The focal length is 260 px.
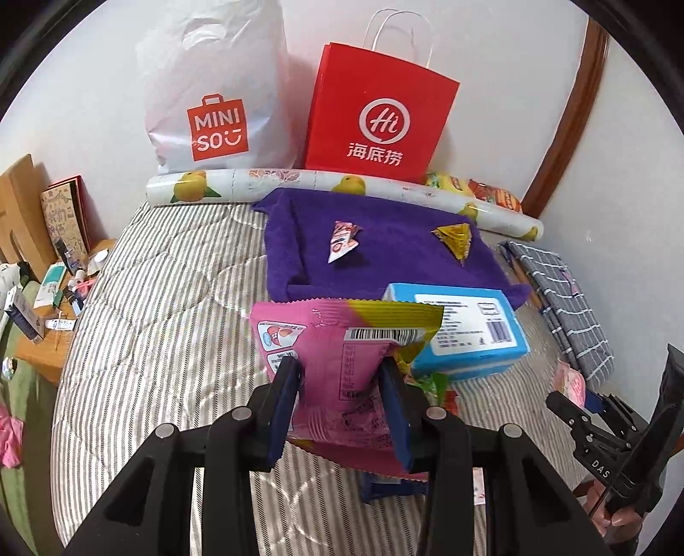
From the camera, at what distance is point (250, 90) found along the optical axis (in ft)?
0.851

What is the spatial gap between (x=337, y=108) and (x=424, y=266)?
10.99 inches

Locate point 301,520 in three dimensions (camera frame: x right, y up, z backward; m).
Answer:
(-0.027, -0.169, -0.144)

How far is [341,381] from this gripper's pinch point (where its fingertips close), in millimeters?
15

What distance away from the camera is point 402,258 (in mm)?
364

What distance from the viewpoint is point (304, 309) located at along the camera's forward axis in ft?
0.359

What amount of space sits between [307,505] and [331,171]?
423 millimetres

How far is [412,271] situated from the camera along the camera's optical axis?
1.150 feet

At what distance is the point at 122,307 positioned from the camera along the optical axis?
222 mm

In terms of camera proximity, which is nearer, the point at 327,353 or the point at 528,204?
the point at 327,353

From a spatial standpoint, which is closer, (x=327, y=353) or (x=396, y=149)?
(x=327, y=353)

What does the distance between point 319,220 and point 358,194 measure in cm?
8.0

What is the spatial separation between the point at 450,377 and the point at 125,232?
470 millimetres

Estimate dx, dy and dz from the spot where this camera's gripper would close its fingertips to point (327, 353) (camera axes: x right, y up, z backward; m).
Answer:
(-0.004, 0.010, 0.017)

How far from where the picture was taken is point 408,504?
16.4cm

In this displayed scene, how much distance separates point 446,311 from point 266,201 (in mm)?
292

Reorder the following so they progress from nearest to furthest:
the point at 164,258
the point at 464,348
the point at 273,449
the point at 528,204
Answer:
the point at 273,449, the point at 464,348, the point at 164,258, the point at 528,204

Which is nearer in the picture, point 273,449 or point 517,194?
point 273,449

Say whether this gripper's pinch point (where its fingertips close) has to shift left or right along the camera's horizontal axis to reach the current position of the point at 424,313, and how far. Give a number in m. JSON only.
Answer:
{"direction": "right", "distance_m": 0.038}

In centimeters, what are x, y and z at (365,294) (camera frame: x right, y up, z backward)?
(2.7, 0.3, -25.7)

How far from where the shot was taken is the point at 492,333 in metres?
0.227

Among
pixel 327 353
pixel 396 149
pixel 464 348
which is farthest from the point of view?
pixel 396 149

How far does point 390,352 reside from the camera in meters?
0.114

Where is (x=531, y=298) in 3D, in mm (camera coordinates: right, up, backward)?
(358, -2, -390)

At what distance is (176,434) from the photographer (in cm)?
6.2

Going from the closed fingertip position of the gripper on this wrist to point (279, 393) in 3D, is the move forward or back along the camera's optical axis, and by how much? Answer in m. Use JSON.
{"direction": "back", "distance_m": 0.045}

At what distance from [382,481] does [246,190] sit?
0.392 meters
